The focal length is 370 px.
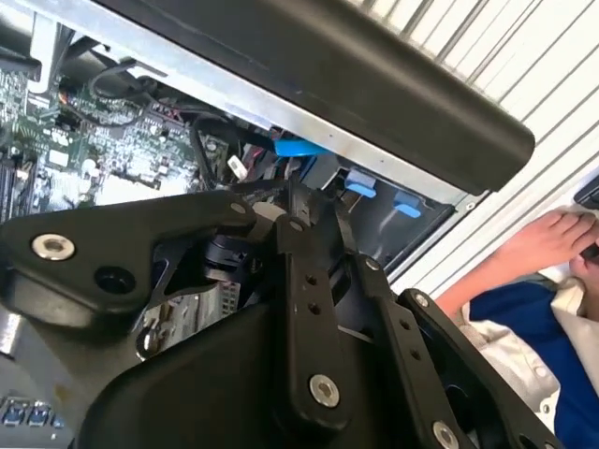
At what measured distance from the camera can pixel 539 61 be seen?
315 millimetres

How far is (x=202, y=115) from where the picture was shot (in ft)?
0.99

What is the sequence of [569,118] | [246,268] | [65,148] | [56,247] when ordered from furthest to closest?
[569,118] > [65,148] > [246,268] > [56,247]

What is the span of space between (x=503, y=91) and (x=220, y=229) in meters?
0.33

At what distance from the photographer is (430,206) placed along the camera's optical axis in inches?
8.21

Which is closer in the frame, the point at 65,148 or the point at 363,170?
the point at 363,170

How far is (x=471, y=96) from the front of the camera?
0.520ft

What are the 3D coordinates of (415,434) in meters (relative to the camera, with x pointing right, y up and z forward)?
(0.021, -0.038, 0.065)

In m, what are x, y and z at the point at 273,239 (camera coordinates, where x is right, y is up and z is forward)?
(-0.007, -0.005, 0.112)

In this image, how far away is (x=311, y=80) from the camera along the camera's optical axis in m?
0.14

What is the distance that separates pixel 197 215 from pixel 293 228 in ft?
0.10

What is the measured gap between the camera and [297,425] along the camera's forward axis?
2.37 inches

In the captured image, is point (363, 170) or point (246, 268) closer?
point (246, 268)

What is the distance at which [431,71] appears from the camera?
14.9cm

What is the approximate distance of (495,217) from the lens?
0.45 meters

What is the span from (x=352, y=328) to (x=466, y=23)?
11.35 inches

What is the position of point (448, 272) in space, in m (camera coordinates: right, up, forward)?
(0.210, -0.069, 0.515)

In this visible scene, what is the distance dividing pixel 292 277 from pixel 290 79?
8.0 centimetres

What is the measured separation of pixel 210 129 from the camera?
0.31 meters

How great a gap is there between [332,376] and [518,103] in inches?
14.35

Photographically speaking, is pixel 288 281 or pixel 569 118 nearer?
pixel 288 281

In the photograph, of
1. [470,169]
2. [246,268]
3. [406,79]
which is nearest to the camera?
[246,268]
